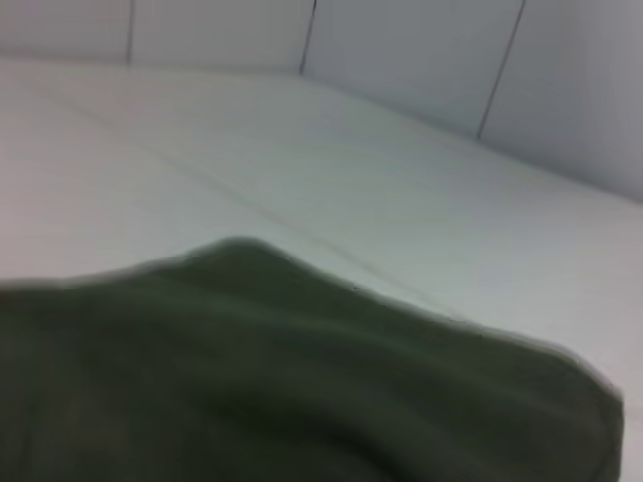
Q1. How far away from the viewer does point column 555, row 148 sit? I need it in centimeters.
A1. 92.8 centimeters.

Q2. What's the distance to point column 37, row 43 from the camera position? I need it in centimeters.
A2. 79.5 centimeters.

Q3. Between point column 361, row 289 and point column 128, row 152, what's closest to the camera?
A3. Point column 361, row 289.

Q4. the depth at point column 36, row 66? I need it in centimeters.
A4. 76.4 centimeters.

Q5. Depth reading at point column 30, row 142? I need it in centimeters.
A5. 52.7 centimeters.

Q6. How far back from the lens is point column 233, row 60? I need it in centimeters.
A6. 104.8 centimeters.

